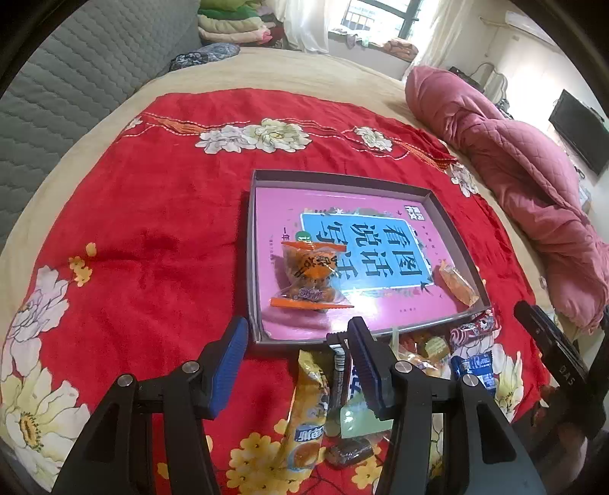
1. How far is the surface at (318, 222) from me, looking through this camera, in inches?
12 in from the camera.
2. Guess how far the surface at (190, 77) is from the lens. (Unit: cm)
57 cm from the camera.
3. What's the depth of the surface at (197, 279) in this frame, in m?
About 0.22 m from the camera.
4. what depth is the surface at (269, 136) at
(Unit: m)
Maybe 0.39 m.
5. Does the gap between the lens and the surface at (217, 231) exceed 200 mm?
Yes
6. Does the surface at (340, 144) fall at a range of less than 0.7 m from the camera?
Yes
